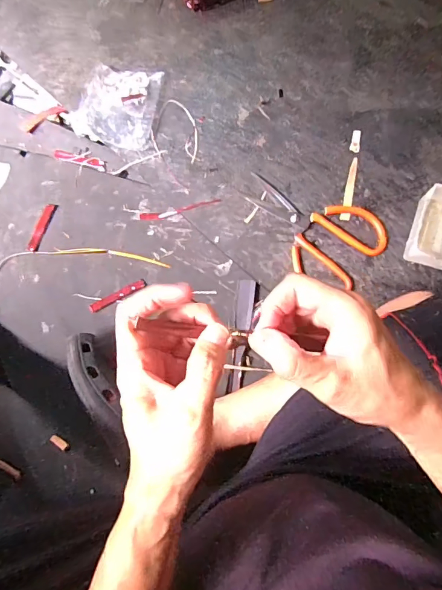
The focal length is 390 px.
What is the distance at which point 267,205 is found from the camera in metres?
0.584

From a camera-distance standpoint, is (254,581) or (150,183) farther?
(150,183)

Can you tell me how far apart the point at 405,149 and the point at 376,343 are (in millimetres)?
435

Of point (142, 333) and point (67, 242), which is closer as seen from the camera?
point (142, 333)

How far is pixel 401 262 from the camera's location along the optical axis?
0.563 metres

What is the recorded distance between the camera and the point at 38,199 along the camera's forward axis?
617 mm

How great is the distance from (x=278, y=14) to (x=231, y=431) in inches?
25.00

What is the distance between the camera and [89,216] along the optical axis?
0.602 m

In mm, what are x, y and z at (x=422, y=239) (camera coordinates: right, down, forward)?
(288, -79, 553)

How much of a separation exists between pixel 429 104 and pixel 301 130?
0.612 ft

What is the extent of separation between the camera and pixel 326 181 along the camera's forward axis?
58.3cm

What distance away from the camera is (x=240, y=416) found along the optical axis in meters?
0.529

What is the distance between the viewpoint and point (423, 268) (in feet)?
1.824

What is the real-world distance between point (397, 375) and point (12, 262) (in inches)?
22.63

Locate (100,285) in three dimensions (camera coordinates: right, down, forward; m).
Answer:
(-0.188, -0.015, 0.608)

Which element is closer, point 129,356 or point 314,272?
point 129,356

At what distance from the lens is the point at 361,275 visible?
560 millimetres

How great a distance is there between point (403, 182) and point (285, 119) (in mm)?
201

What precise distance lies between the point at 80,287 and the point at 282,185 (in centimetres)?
35.0

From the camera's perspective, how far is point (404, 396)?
0.252 meters

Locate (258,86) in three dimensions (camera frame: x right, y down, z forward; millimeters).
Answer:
(59, -324, 606)
